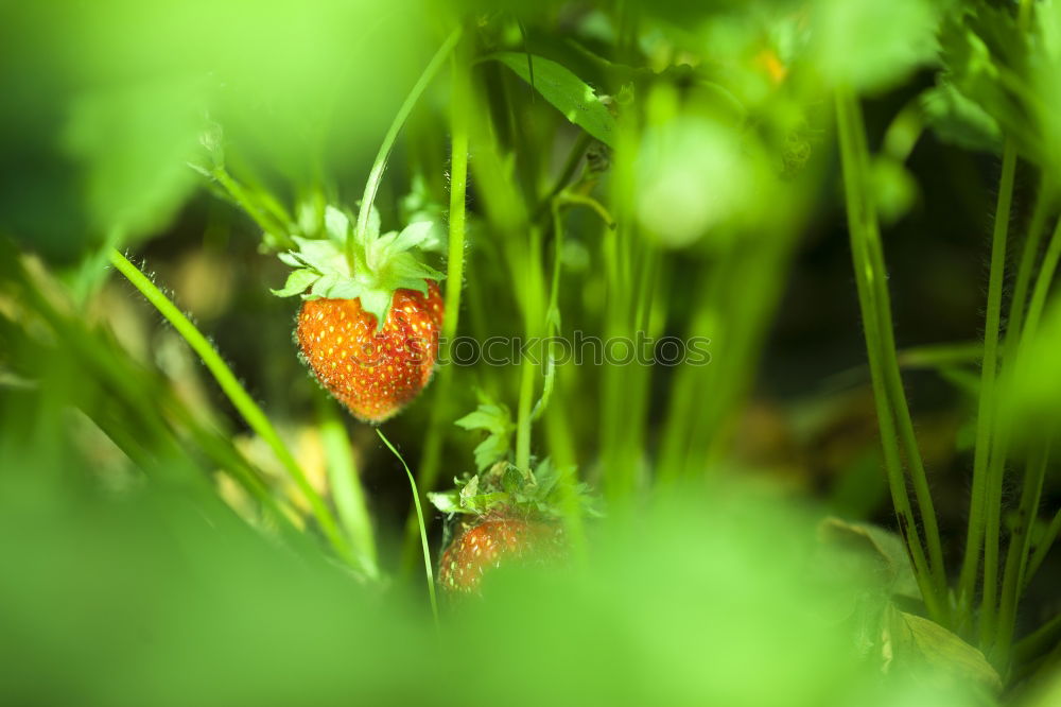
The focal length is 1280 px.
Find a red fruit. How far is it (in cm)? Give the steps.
Location: (371, 350)
Edges: (305, 358), (437, 342)
Apparent size = √((437 − 305)² + (358 − 342)²) = 133 px
Real size ≈ 2.5 cm
Distance = focal length × real size / apparent size = 1280 × 2.5 / 133 = 24.1 cm
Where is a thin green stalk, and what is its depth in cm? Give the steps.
Location: (879, 333)
Edges: (840, 91), (938, 618)
Apparent size = √((938 − 840)² + (618 − 91)²) = 536 px
Real size ≈ 10.4 cm
Distance = focal length × real size / apparent size = 1280 × 10.4 / 536 = 24.8 cm
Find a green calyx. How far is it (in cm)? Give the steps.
Location: (506, 476)
Edges: (457, 425), (597, 514)
Apparent size = √((597 − 457)² + (514 − 425)²) = 166 px
Real size ≈ 3.1 cm
Distance = focal length × real size / apparent size = 1280 × 3.1 / 166 = 23.9 cm
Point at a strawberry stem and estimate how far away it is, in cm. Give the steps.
Location: (393, 137)
Edges: (350, 264), (458, 27)
Apparent size = √((458 − 350)² + (264 − 27)²) = 260 px
Real size ≈ 4.5 cm
Distance = focal length × real size / apparent size = 1280 × 4.5 / 260 = 22.2 cm
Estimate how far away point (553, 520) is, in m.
0.24
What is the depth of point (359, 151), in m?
0.26
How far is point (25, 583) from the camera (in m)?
0.14
